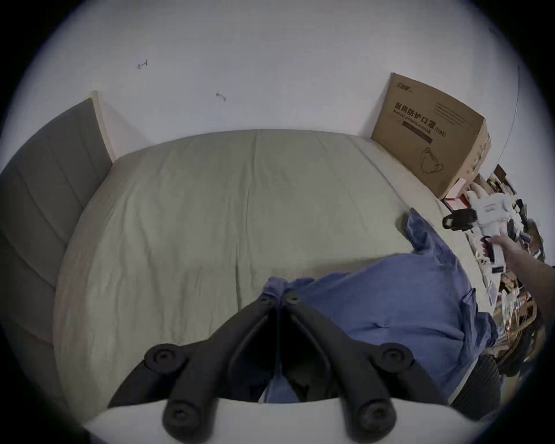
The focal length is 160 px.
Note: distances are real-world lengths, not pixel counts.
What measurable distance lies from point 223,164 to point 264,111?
400 mm

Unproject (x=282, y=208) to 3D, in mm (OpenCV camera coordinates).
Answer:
(11, -30, 357)

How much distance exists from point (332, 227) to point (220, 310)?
26.6cm

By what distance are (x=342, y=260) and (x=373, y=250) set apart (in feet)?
0.279

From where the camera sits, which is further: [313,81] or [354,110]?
[354,110]

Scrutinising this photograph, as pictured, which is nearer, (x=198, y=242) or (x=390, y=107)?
(x=198, y=242)

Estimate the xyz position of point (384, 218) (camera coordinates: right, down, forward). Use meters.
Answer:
(0.283, -0.012, 0.376)

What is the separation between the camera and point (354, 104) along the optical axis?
2.276ft

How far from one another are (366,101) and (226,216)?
983 mm

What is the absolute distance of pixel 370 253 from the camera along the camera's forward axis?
302 mm

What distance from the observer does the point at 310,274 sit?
264mm

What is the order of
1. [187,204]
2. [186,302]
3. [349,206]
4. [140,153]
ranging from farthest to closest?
[140,153]
[349,206]
[187,204]
[186,302]

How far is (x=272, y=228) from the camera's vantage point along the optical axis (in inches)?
12.55

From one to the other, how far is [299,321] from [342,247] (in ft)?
0.855

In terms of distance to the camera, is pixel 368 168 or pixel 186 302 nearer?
pixel 186 302

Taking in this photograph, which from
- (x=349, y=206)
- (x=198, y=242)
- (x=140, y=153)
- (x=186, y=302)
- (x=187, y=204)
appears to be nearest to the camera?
(x=186, y=302)

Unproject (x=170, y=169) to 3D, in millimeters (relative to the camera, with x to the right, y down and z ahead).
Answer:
(-336, -167, 428)

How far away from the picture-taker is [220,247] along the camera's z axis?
11.05 inches

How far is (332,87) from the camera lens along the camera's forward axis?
1.972ft

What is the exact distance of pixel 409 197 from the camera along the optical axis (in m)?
0.468

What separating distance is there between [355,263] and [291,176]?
28.1cm

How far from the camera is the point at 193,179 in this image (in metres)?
0.400

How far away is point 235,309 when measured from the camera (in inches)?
8.49
